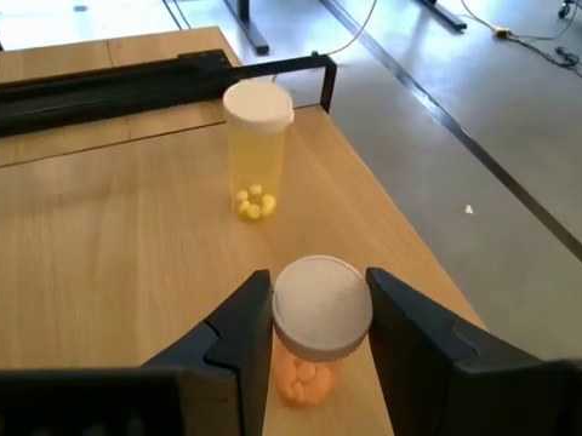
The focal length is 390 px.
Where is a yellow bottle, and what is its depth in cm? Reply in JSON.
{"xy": [256, 150], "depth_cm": 15.7}
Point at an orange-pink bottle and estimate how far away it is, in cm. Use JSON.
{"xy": [318, 326], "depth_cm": 9.2}
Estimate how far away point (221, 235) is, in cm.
18.2
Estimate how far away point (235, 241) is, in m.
0.181
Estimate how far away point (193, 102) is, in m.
0.480
